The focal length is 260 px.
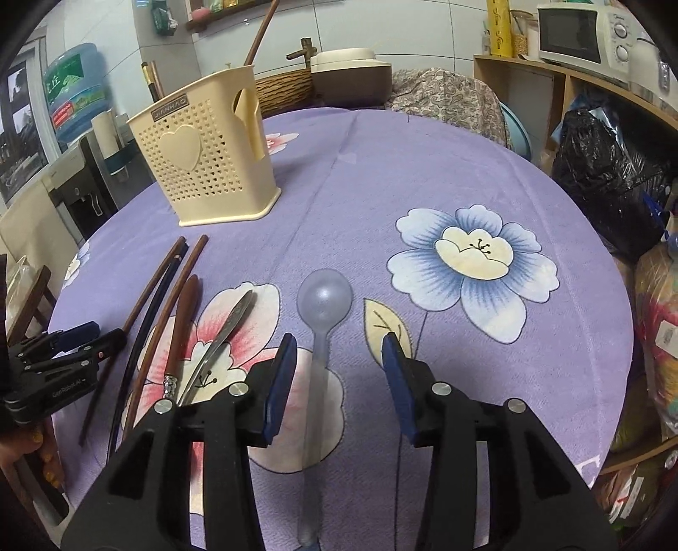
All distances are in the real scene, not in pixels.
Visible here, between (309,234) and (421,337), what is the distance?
130 mm

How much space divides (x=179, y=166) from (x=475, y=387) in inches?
12.12

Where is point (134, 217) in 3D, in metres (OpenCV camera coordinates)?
(-0.352, -0.097, 0.339)

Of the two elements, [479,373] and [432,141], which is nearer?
[479,373]

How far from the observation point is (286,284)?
0.187 metres

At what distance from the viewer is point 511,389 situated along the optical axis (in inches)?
4.29

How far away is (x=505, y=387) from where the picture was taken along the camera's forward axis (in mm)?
111

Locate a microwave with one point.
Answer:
(581, 31)

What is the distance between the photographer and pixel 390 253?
19.4 cm

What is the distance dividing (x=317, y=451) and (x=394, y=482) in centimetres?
4.1

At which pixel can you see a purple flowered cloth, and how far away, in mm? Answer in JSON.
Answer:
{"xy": [423, 169], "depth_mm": 283}

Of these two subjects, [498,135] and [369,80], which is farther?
[498,135]

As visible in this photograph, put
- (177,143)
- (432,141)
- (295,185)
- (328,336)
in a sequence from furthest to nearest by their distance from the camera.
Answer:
(432,141), (295,185), (177,143), (328,336)

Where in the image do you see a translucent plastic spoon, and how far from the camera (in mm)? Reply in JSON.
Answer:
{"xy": [323, 301], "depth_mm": 169}

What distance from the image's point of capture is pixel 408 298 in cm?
16.3

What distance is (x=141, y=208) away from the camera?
359 mm

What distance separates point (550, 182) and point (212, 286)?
40.0 centimetres

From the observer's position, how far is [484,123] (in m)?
0.611

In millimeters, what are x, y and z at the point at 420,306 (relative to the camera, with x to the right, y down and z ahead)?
(51, 21, 158)

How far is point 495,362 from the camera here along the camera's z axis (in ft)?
0.402
